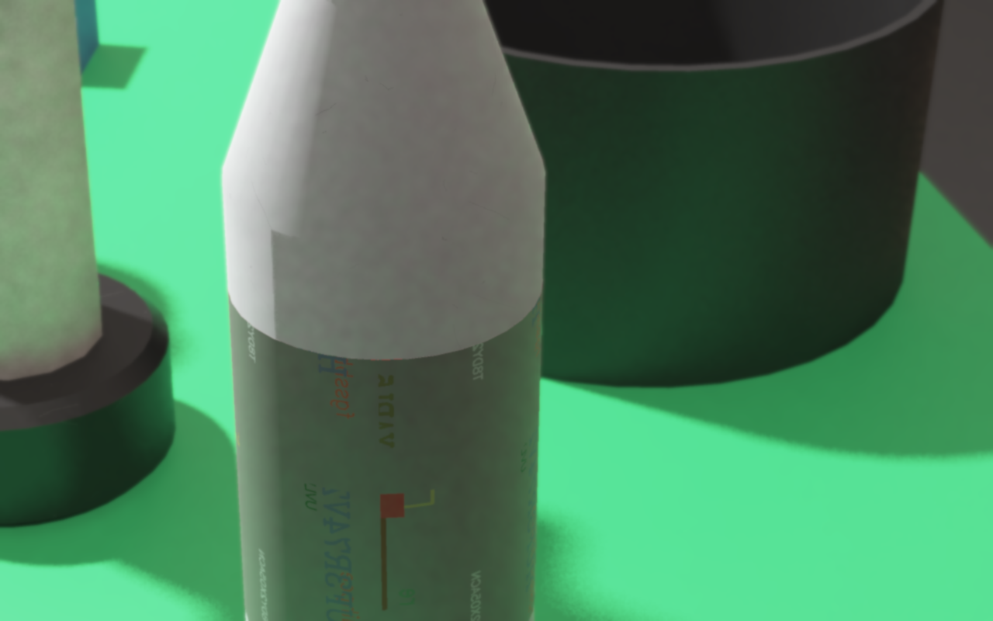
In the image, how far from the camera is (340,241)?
400 millimetres

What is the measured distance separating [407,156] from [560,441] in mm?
212

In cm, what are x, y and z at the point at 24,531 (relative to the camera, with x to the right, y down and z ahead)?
(-11.6, 5.4, 56.0)

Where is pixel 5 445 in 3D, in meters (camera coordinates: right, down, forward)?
(-0.117, 0.032, 0.544)

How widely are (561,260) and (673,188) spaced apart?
0.04 m

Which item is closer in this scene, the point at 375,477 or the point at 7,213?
the point at 375,477

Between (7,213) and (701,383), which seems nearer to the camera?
(7,213)

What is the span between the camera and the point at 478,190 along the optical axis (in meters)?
0.40

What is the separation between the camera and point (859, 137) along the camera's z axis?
1.979ft

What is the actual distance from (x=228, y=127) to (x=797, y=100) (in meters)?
0.24

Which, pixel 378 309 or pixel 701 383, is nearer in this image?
pixel 378 309

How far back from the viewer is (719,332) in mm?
614

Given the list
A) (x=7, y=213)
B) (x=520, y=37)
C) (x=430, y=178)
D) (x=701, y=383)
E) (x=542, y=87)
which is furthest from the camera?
(x=520, y=37)

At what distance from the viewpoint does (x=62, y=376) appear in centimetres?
55.6

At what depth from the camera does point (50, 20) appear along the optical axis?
1.703 feet

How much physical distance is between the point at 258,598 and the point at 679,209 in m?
0.19

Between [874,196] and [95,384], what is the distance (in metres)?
0.22

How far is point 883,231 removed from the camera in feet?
2.08

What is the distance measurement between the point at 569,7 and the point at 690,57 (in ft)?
0.14

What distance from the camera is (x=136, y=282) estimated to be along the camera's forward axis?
0.67m

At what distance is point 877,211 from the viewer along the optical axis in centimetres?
62.5

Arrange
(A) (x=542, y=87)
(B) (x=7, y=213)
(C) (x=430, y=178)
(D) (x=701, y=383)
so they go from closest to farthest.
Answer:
(C) (x=430, y=178) < (B) (x=7, y=213) < (A) (x=542, y=87) < (D) (x=701, y=383)

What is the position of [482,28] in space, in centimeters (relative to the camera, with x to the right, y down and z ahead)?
(-0.2, -5.0, 40.5)
